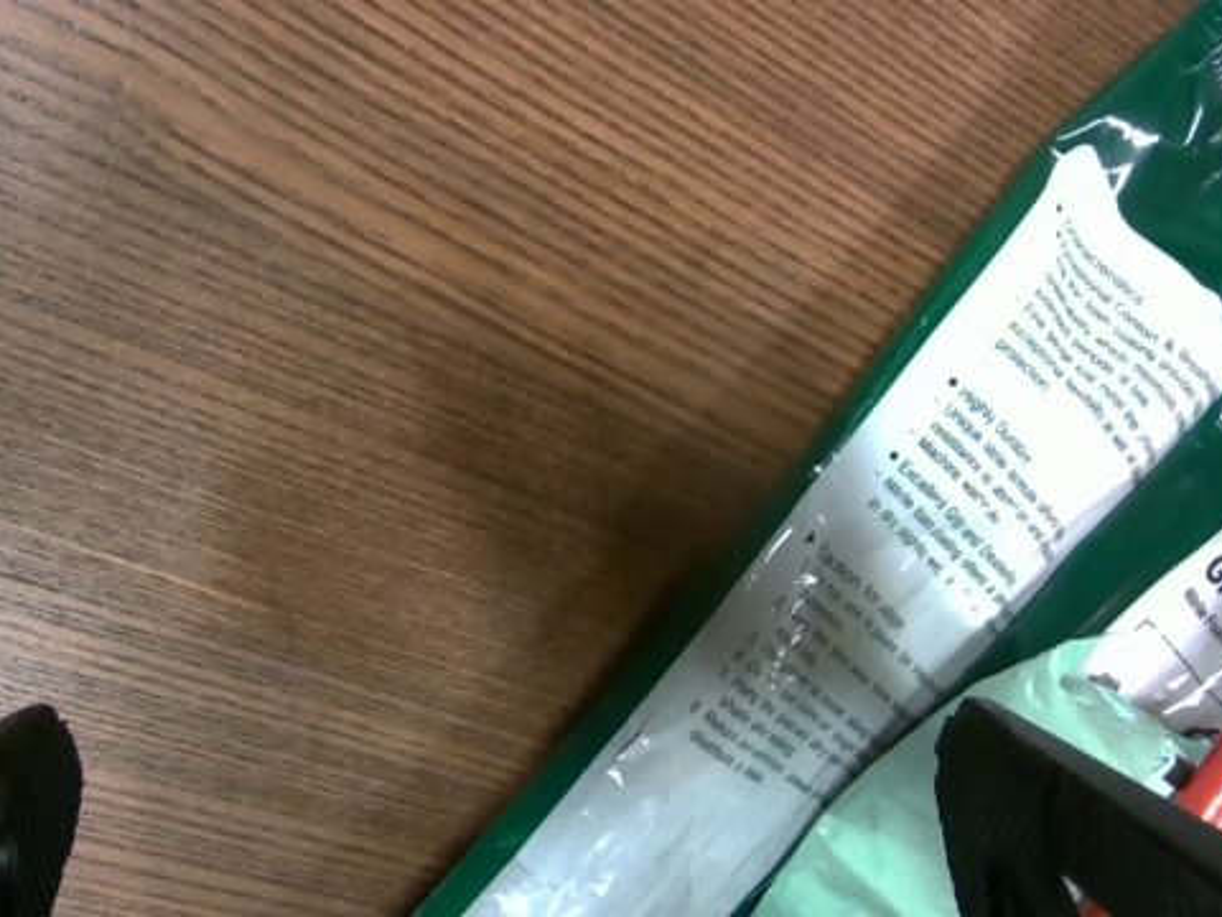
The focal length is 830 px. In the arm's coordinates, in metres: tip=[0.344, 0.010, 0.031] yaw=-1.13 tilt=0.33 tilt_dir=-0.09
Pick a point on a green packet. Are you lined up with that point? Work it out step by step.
Green packet: at (1075, 416)
Going straight down, the gripper lands at: (460, 619)
Offset right in the picture ≈ 0.102 m
Offset up in the picture ≈ 0.035 m
Picture right, in the arm's axes = (cos(yaw), sin(yaw)) = (cos(-1.13), sin(-1.13)) = (0.427, -0.904)
Picture up, in the arm's axes = (-sin(yaw), cos(yaw)) = (0.904, 0.427)
Move = offset right × picture right + offset up × picture up = 0.102 × (0.427, -0.904) + 0.035 × (0.904, 0.427) = (0.075, -0.077) m
New position = tip + move = (0.344, 0.010) + (0.075, -0.077) = (0.419, -0.067) m
Length of the move = √(0.075² + (-0.077)²) = 0.107 m
Lined up (within 0.02 m)? 0.107 ≥ 0.02, so no
